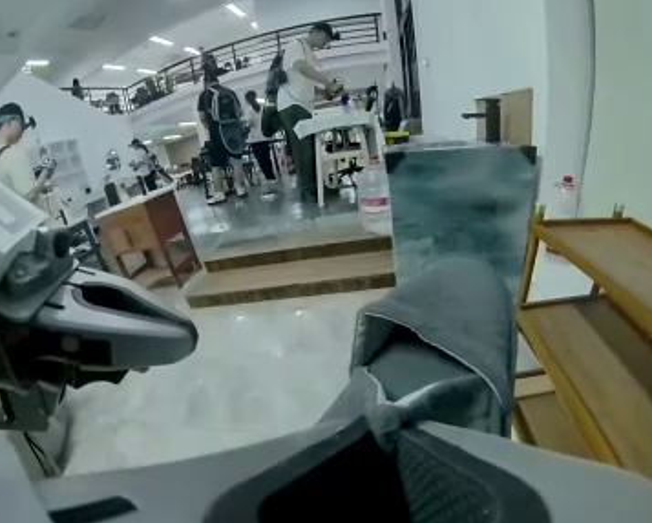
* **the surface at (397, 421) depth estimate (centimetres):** 9.4
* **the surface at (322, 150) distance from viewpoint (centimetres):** 226.6
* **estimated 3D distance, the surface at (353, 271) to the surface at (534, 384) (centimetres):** 119.1
